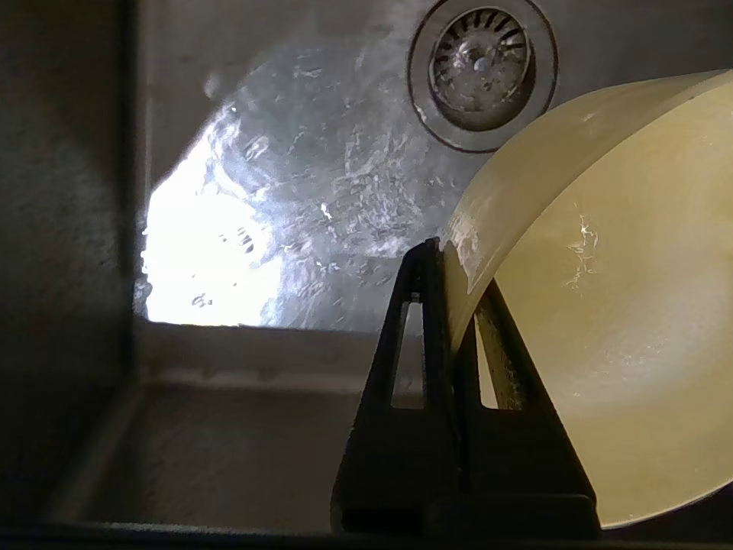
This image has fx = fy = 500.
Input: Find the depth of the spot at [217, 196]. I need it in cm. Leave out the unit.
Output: 37.2
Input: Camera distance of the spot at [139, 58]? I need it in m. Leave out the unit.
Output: 0.340
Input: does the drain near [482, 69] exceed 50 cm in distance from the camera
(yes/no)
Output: no
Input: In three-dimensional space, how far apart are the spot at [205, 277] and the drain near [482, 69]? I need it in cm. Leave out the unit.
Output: 26.6
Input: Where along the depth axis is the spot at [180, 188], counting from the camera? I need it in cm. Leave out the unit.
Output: 36.7
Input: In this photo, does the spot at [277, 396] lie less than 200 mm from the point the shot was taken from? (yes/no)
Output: no
